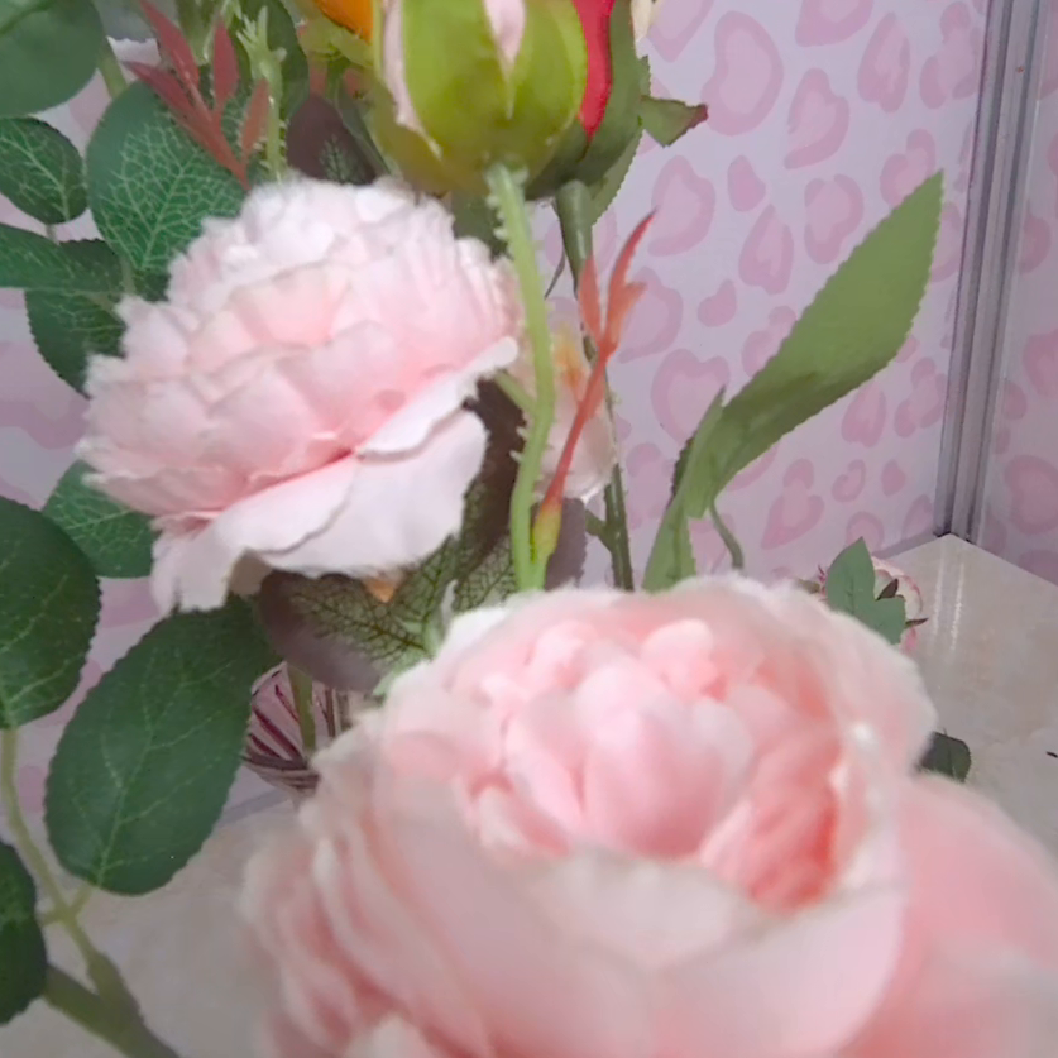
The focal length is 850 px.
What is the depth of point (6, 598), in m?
0.151
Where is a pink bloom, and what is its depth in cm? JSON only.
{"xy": [287, 430], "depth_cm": 11.0}
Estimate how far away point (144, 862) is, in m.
0.135
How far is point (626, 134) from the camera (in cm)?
15.1
